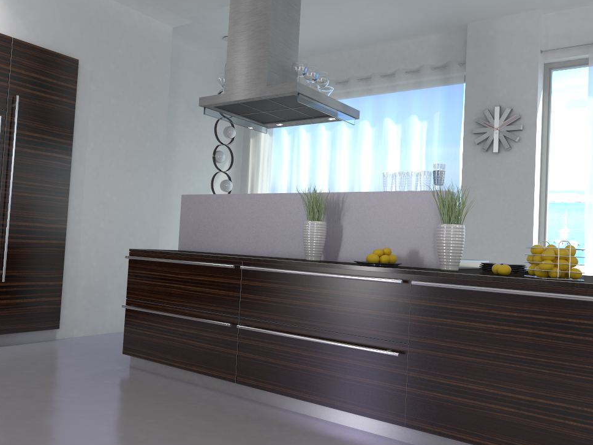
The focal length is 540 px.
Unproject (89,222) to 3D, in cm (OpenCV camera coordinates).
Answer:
(-192, 0, 504)

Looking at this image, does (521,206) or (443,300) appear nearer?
(443,300)

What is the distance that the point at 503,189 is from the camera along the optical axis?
5.70m

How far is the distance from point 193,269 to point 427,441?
1767mm

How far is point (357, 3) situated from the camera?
5.69 metres

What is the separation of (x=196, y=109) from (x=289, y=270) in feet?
15.5

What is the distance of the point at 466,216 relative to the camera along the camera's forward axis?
5.91 meters

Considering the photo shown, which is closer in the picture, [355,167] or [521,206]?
[521,206]

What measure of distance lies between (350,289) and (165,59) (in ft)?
12.8

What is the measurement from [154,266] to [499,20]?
452cm

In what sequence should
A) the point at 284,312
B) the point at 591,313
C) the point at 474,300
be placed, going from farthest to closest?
1. the point at 284,312
2. the point at 474,300
3. the point at 591,313

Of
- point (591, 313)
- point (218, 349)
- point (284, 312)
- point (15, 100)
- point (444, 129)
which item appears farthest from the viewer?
point (444, 129)

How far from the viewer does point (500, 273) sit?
2597 millimetres

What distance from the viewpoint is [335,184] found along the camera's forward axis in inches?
276

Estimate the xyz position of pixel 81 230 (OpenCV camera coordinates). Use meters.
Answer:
(-1.97, 0.08, 4.97)

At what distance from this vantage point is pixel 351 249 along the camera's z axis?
3421 millimetres

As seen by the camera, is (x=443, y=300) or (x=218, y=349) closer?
(x=443, y=300)

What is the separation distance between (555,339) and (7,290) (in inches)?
158

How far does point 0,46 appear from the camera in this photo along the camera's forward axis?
428 centimetres

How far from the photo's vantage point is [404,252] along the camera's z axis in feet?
10.5

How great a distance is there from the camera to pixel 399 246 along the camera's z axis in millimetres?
3236

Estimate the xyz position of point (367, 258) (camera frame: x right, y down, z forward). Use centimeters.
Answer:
(40, 20, 303)

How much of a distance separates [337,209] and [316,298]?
731 millimetres
